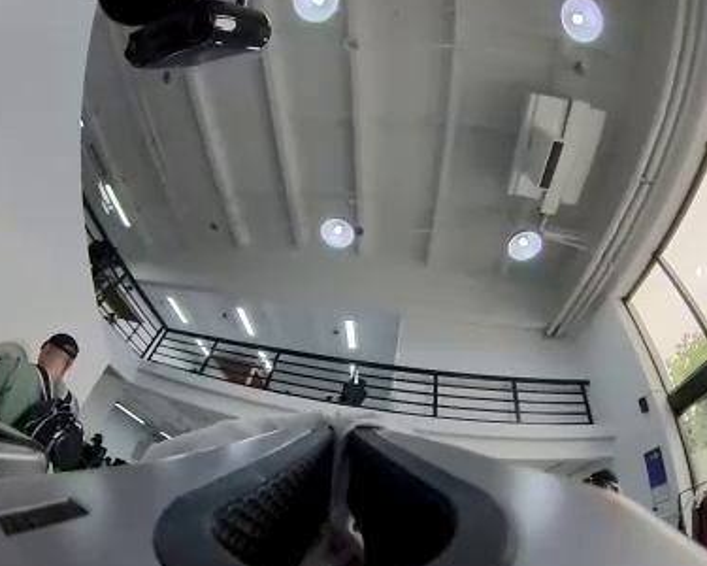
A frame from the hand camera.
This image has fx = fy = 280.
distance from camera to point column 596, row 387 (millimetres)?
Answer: 3909
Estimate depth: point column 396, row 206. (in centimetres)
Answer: 540.9
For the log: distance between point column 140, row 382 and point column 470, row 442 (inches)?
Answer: 229.0
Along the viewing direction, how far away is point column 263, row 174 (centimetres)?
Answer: 542.0
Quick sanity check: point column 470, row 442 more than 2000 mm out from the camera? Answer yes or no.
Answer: Yes
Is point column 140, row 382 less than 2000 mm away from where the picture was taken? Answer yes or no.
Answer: No
